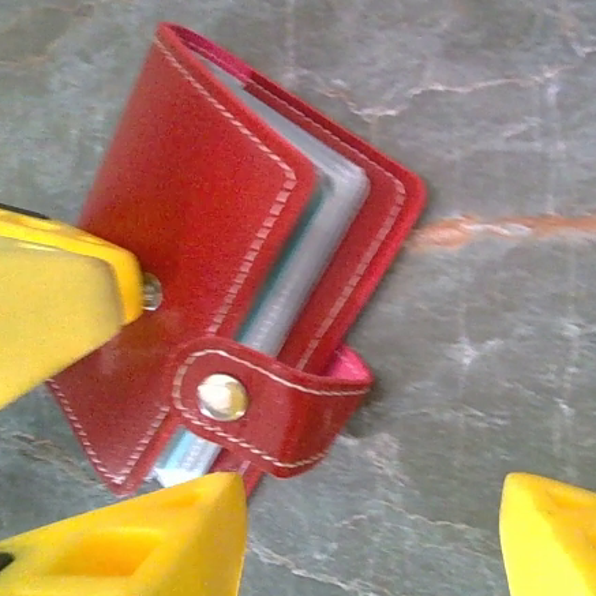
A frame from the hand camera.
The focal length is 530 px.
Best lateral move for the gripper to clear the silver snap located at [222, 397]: right.
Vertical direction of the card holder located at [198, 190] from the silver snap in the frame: up
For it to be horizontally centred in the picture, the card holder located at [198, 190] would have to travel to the right.
